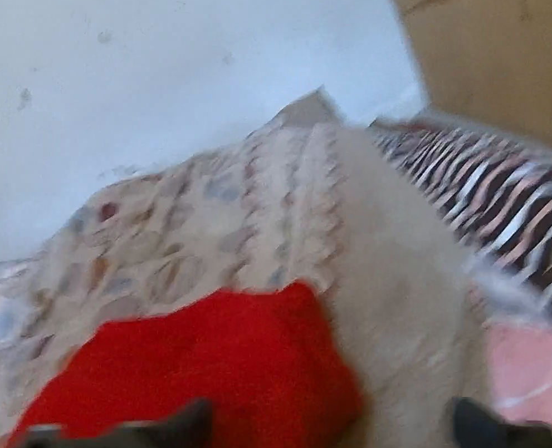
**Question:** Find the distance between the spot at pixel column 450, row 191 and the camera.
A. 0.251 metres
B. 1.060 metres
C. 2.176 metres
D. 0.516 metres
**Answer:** D. 0.516 metres

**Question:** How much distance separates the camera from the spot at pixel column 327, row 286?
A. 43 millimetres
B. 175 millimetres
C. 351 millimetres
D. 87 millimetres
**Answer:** C. 351 millimetres

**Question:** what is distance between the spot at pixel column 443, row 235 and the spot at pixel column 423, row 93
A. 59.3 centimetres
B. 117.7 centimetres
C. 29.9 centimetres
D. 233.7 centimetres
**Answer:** B. 117.7 centimetres

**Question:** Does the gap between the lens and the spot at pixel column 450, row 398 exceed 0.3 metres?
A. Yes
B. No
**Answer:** B. No

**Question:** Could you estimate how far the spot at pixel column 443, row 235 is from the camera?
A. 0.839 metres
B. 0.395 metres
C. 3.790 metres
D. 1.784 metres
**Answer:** B. 0.395 metres

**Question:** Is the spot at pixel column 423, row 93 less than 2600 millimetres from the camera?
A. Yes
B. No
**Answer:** A. Yes

